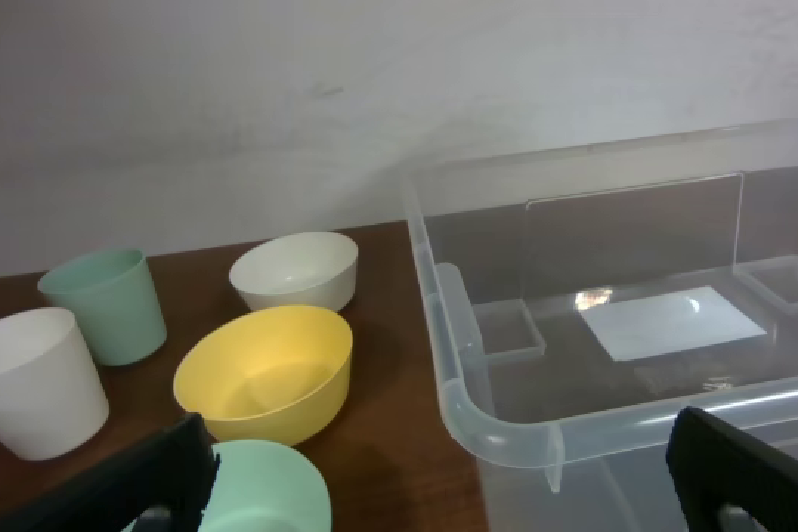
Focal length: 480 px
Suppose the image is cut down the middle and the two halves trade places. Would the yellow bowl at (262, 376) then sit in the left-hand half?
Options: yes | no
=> no
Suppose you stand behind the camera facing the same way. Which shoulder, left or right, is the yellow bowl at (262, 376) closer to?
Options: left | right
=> left
